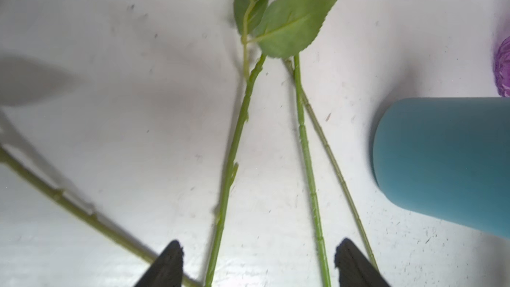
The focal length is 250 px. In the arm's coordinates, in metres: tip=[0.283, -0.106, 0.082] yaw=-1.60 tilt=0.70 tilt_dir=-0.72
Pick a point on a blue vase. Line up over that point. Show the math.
Blue vase: pixel (498, 170)
Spot straight below the gripper: (202, 200)
Offset right in the image ≈ 0.156 m
Offset up in the image ≈ 0.019 m
Image right, in the arm's axes = (cos(yaw), sin(yaw)) = (cos(-1.60), sin(-1.60)) = (-0.029, -1.000)
Image up, in the arm's axes = (-sin(yaw), cos(yaw)) = (1.000, -0.029)
Move = offset right × image right + offset up × image up = 0.156 × (-0.029, -1.000) + 0.019 × (1.000, -0.029) = (0.014, -0.157) m
Goal = tip + move = (0.283, -0.106) + (0.014, -0.157) = (0.297, -0.263) m
Length of the move = √(0.014² + (-0.157)²) = 0.158 m
Already lined up (within 0.02 m)? 0.158 ≥ 0.02, so no
